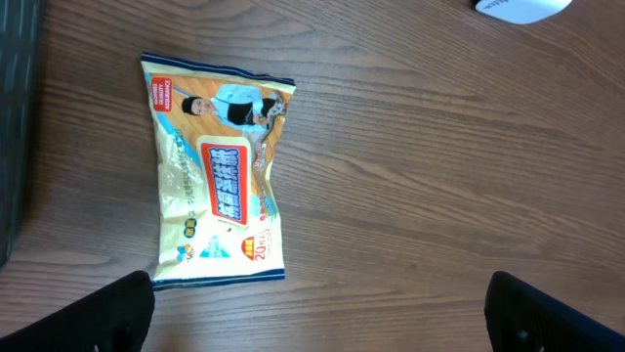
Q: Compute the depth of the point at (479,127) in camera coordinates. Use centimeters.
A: 42.2 centimetres
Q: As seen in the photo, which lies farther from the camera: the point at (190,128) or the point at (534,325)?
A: the point at (190,128)
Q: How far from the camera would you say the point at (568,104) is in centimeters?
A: 45.9 centimetres
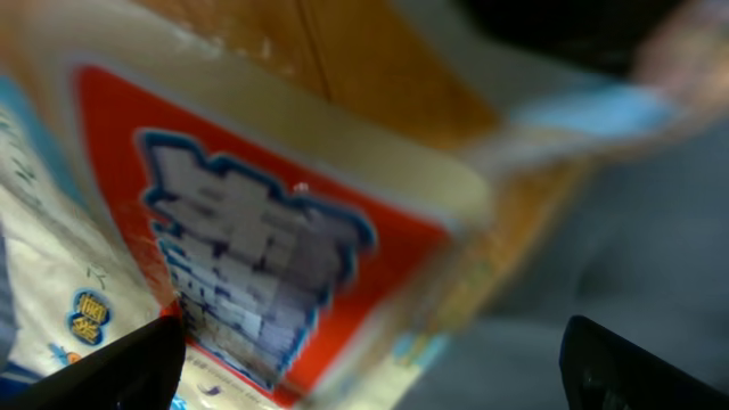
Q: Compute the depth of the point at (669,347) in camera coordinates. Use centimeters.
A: 11.0 centimetres
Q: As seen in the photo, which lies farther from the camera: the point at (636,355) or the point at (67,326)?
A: the point at (67,326)
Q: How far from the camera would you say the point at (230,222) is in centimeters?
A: 8.7 centimetres
